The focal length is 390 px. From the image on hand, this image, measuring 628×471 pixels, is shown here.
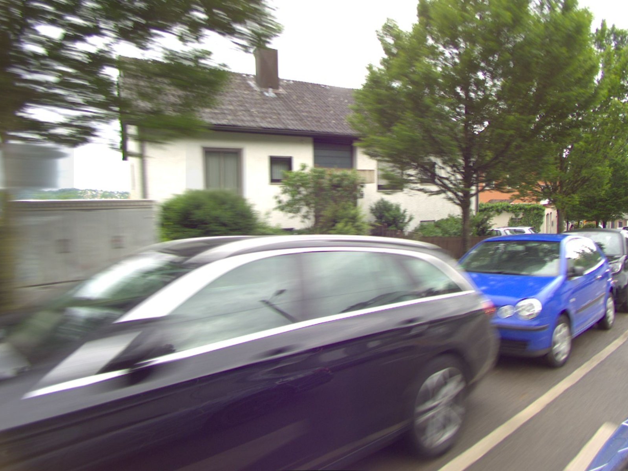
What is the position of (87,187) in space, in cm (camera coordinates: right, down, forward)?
(-370, -76, 644)

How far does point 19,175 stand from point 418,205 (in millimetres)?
16288

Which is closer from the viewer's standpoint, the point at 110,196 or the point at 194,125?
the point at 194,125

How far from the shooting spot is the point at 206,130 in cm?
472

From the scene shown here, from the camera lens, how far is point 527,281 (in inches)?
179

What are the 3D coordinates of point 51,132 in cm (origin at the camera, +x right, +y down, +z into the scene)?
(-314, -119, 472)

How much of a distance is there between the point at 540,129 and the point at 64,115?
9694 millimetres

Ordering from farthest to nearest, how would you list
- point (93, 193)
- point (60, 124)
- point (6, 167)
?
point (93, 193) > point (60, 124) > point (6, 167)

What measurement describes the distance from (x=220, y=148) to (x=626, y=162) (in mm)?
31058

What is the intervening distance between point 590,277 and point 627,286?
9.14 feet

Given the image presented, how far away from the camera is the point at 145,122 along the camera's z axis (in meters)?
3.88

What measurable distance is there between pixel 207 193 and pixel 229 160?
231 inches

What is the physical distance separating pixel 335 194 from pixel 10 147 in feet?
30.0

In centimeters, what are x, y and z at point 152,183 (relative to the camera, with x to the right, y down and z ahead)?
(-529, -163, 1286)

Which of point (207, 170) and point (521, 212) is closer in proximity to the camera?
point (207, 170)

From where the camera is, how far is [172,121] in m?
4.17

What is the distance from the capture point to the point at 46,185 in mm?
6098

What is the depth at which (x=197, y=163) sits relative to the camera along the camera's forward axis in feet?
44.4

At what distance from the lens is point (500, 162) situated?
9464mm

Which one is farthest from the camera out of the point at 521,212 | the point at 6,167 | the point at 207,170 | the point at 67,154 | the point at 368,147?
the point at 521,212

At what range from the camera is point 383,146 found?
7.95 meters

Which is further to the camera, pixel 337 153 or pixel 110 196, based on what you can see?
pixel 337 153

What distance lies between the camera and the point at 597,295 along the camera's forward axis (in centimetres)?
523
